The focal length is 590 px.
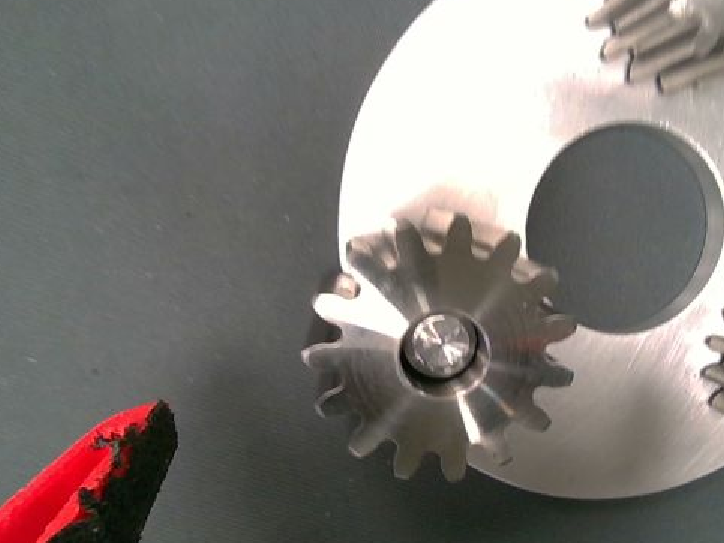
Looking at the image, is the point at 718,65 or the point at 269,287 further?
the point at 269,287

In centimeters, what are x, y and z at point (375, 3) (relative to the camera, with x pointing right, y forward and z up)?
(0.3, 13.4, 6.0)

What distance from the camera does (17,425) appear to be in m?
0.141

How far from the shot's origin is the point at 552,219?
0.462ft

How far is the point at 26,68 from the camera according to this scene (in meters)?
0.132

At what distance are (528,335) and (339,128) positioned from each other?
65mm

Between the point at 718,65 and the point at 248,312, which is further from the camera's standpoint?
the point at 248,312

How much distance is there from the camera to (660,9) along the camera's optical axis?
0.358ft

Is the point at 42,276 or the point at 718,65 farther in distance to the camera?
the point at 42,276

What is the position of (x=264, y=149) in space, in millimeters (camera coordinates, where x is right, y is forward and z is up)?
(-22, 137, 28)

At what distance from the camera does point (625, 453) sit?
0.143 metres

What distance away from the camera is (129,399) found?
142mm

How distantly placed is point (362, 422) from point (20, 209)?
9.1 cm

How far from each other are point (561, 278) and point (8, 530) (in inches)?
4.73

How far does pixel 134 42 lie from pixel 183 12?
13 mm

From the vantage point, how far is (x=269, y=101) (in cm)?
13.5

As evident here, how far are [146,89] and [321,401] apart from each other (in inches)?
3.15

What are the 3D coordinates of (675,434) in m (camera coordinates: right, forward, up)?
(0.081, 0.143, -0.042)

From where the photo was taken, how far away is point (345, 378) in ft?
0.345

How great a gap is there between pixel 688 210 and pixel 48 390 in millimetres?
162

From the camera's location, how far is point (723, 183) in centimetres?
13.7
